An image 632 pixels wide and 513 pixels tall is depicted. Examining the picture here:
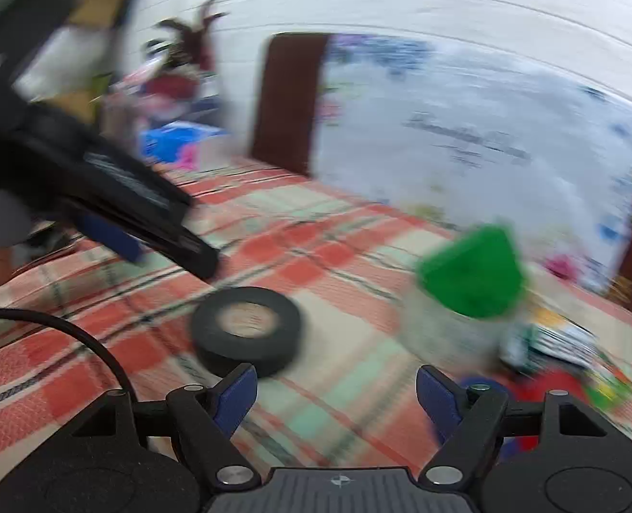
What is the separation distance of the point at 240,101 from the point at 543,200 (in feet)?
2.155

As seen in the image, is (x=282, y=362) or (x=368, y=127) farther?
(x=368, y=127)

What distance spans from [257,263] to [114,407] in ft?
0.956

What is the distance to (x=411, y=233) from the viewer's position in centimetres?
47.4

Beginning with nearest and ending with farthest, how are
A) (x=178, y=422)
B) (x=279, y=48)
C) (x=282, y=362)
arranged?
(x=178, y=422) < (x=282, y=362) < (x=279, y=48)

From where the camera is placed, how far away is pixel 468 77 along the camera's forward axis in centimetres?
38.9

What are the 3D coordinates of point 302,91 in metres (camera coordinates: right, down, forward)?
(-0.029, -0.295, 0.585)

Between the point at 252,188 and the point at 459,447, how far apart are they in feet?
1.819

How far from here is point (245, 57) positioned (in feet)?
2.333

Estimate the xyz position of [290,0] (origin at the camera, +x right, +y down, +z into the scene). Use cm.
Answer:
(-6.3, -52.5, 58.8)

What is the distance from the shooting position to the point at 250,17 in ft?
2.215

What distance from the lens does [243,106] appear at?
748mm

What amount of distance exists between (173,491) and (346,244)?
385mm

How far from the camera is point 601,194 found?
0.318 m

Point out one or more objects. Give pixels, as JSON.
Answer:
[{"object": "green box", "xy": [473, 274]}, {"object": "clear tape roll", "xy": [454, 336]}]

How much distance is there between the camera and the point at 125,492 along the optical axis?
4.5cm

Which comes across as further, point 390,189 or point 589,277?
point 390,189

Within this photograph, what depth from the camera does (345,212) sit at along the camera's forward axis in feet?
1.715
